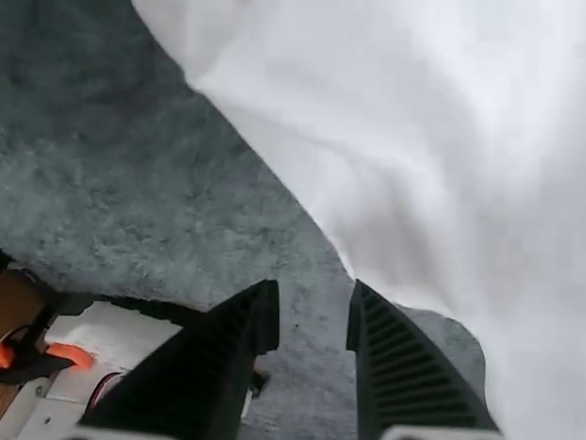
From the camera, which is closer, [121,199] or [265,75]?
[265,75]

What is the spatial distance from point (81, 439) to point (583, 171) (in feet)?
0.396

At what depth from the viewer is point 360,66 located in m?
0.102

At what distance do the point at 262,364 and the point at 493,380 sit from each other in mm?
108

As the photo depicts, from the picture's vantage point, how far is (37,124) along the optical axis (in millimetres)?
123

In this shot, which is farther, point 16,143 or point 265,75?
point 16,143

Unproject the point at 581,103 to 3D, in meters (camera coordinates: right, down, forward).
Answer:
(0.063, -0.025, 0.098)

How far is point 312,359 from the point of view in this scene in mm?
212

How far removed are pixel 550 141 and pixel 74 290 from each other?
6.98 inches

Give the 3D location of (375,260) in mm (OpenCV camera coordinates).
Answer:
(28, 14, 155)

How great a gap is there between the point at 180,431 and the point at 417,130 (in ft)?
0.278

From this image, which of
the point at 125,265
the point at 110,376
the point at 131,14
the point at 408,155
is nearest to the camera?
the point at 131,14

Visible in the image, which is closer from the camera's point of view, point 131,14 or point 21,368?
point 131,14

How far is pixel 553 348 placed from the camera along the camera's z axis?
6.55 inches

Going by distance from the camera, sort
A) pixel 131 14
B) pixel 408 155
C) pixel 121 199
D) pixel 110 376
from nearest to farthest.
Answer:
pixel 131 14, pixel 408 155, pixel 121 199, pixel 110 376

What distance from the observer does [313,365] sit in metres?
0.217

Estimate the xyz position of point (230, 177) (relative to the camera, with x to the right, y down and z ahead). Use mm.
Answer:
(-18, -13, 135)

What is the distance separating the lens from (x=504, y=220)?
128 millimetres

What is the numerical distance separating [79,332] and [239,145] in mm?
147

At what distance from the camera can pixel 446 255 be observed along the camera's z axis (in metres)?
0.145

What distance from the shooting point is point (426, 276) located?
0.508 ft

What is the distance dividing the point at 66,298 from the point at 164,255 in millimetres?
91

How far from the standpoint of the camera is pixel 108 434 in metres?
0.075
